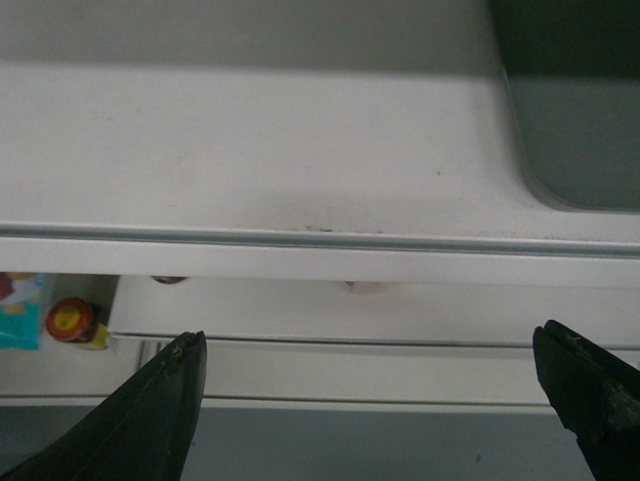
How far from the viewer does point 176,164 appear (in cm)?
26.4

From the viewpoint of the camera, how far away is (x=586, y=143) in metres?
0.26

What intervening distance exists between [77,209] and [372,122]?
0.19m

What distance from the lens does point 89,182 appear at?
25.8cm

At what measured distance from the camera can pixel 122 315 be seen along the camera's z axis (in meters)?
0.52

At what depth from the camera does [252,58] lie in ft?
1.00

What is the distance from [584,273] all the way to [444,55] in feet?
0.59

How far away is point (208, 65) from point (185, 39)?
3.3 centimetres

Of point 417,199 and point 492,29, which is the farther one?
point 492,29

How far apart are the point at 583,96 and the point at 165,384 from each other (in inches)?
12.24

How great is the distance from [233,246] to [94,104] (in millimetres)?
147

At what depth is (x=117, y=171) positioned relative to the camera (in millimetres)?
261

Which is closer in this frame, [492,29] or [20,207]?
[20,207]

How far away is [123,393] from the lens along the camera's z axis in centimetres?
7.6

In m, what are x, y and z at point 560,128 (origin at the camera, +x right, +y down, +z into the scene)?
(0.155, -0.072, 0.263)

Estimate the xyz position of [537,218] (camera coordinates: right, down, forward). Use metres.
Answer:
(0.127, -0.013, 0.240)

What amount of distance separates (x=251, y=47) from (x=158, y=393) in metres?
0.29

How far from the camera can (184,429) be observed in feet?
0.30

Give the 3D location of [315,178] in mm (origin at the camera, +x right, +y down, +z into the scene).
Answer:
(-2, -38, 257)

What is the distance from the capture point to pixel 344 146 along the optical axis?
0.880ft
